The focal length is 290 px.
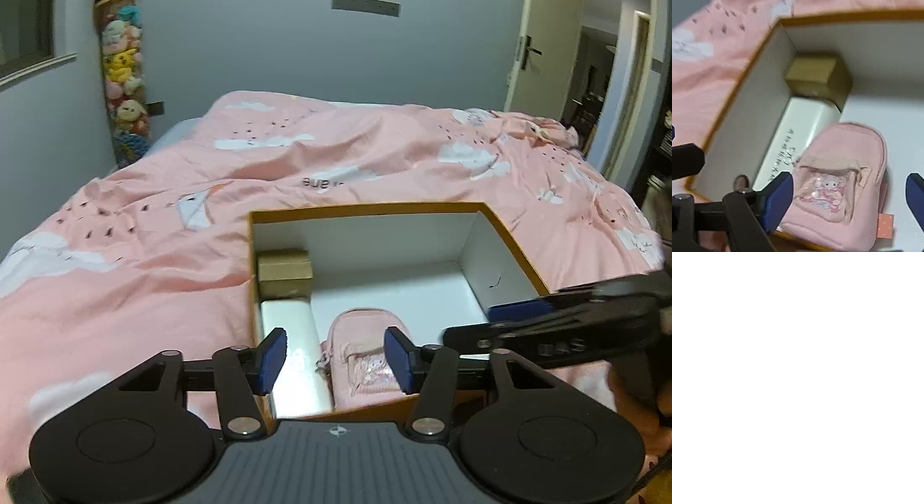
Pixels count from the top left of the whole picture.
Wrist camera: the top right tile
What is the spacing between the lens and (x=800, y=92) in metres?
0.350

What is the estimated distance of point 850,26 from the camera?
11.18 inches

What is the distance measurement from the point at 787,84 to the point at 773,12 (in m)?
0.186

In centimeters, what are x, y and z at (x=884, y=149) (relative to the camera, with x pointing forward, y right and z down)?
(24.7, 7.6, 2.1)

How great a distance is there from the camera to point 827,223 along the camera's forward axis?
22.8 centimetres

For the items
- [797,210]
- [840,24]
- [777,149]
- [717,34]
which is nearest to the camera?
[797,210]

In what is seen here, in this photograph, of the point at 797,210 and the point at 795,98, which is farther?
the point at 795,98

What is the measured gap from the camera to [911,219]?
24.5 centimetres

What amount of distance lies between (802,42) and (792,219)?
20.3 centimetres

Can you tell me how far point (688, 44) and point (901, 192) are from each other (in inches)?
18.55

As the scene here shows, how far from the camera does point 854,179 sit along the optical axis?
236mm

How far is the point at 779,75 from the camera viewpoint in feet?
1.113

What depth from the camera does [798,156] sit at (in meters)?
0.310

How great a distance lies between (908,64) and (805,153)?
14.8cm

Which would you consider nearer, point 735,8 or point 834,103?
point 834,103

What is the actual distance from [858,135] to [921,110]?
91mm

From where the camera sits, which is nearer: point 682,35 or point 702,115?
point 702,115

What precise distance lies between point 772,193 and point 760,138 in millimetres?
217

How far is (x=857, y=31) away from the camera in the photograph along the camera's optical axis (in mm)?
285

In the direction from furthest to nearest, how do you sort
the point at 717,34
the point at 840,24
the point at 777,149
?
the point at 717,34 > the point at 777,149 > the point at 840,24

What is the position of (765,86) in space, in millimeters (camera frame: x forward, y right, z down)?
(323, -37, -44)

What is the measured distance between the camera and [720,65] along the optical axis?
1.340 ft

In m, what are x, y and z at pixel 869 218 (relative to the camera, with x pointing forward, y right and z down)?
(0.222, 0.056, 0.076)
